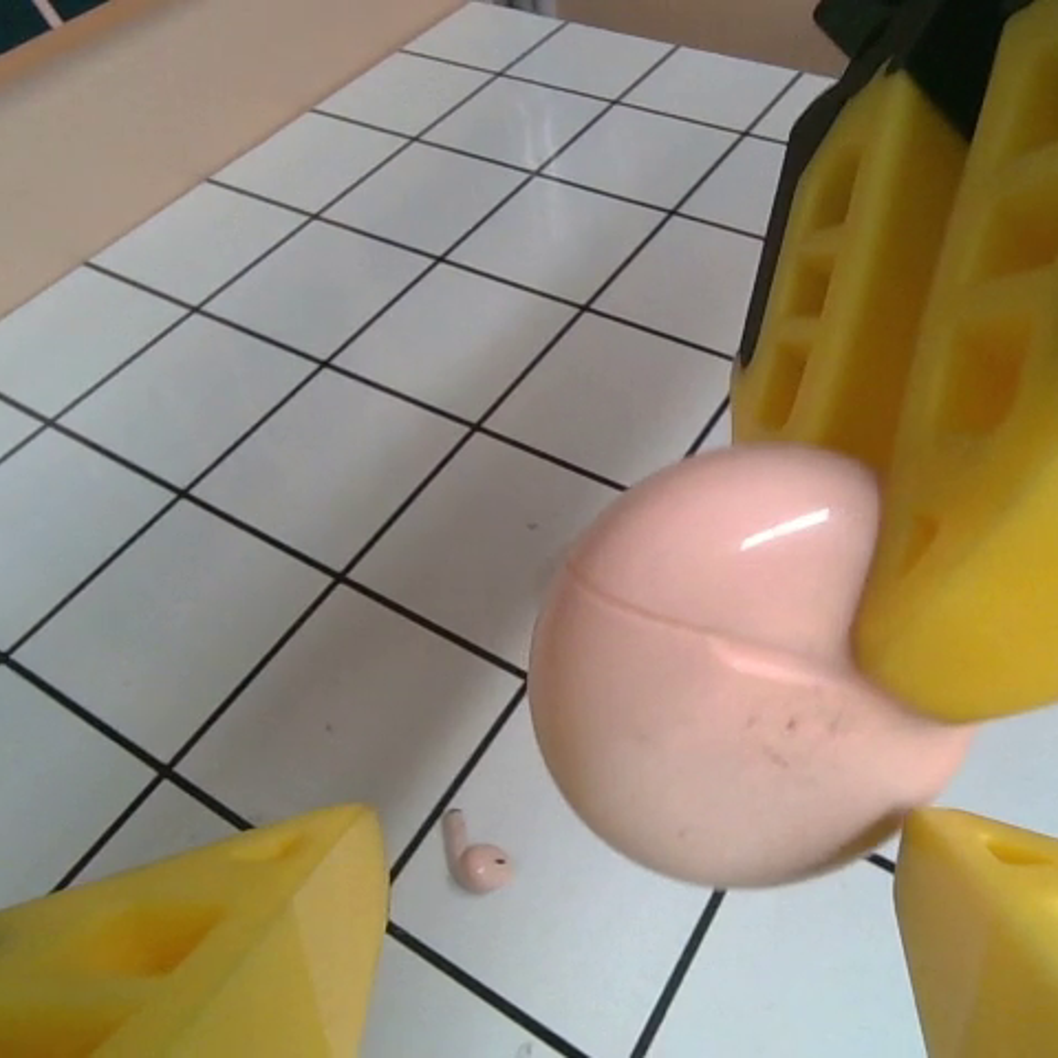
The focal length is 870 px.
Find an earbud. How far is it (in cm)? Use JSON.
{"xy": [481, 869], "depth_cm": 29.1}
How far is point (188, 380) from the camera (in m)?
0.457
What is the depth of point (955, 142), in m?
0.097
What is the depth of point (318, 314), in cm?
48.4
